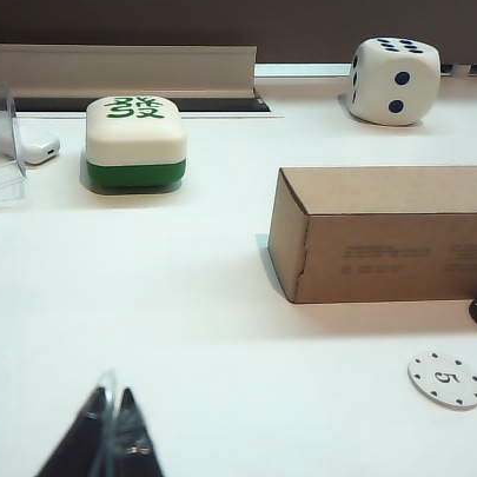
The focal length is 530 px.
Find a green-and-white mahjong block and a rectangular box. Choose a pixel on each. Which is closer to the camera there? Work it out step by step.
Green-and-white mahjong block: at (136, 140), depth: about 43.4 cm
Rectangular box: at (360, 234), depth: about 32.2 cm
Comparison: 32.2 < 43.4
Answer: rectangular box
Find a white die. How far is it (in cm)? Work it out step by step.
Position in the image: (395, 73)
Edges: (388, 123), (399, 38)
Apparent size = sqrt((399 - 388)^2 + (123 - 38)^2) = 86 px
Real size: about 10.0 cm
Distance = focal length * real size / apparent size = 530 * 10.0 / 86 = 61.6 cm
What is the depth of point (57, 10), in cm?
67.2
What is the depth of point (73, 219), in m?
0.424
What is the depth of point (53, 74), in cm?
68.3
